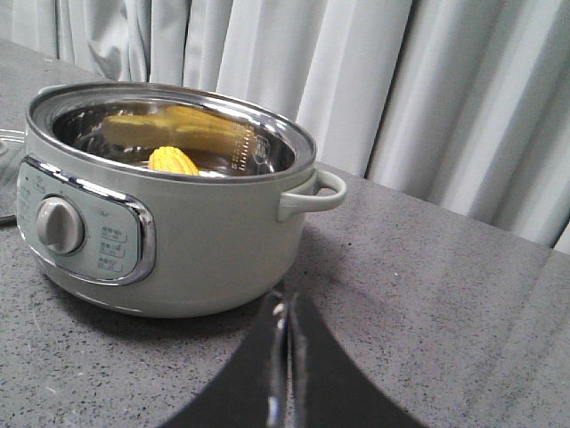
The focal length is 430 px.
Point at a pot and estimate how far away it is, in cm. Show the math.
Pixel: (206, 232)
Edge pixels: (17, 183), (303, 219)
Apparent size = √((303 − 17)² + (219 − 183)²) = 288 px
Real size ≈ 21.6 cm
Distance from the camera = focal length × real size ÷ apparent size = 430 × 21.6 ÷ 288 = 32.2 cm
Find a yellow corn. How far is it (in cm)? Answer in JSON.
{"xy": [174, 160], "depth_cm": 41.0}
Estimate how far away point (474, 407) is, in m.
0.339
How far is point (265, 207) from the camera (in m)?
0.320
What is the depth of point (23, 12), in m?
1.035
